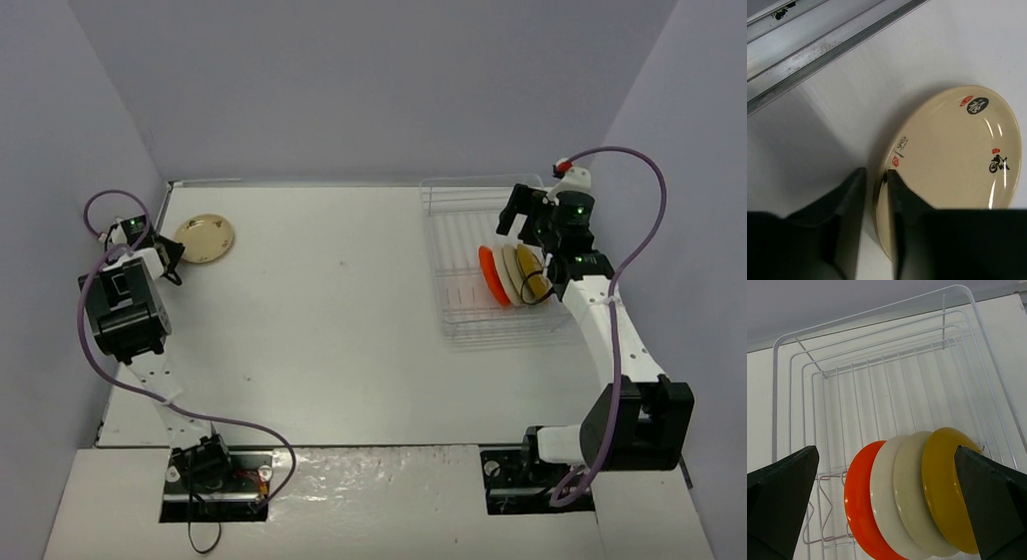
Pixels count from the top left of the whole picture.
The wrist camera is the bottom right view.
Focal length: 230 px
At what distance from the camera does the orange plate at column 859, row 508 appear, in mm? Number only.
Answer: 245
How far left or right should I steer the arm to line up with the orange plate at column 859, row 508, in mm?
Answer: left 27
